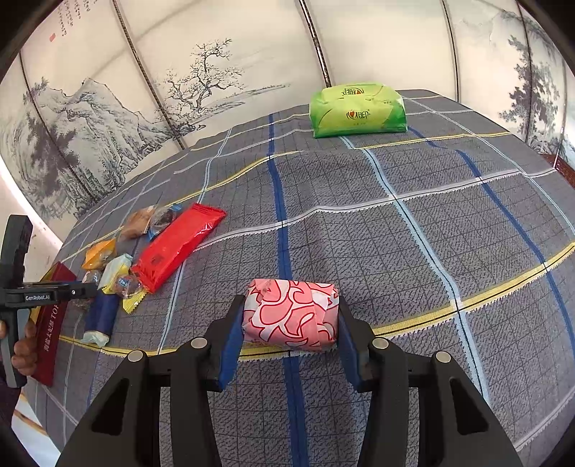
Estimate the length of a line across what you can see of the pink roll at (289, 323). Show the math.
Real size ≈ 3.5 cm
Opposite edges: (287, 348), (294, 280)
Apparent size = √((294 − 287)² + (348 − 280)²) = 68 px
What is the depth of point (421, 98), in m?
0.34
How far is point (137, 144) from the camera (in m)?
0.57
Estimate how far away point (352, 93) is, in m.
0.25
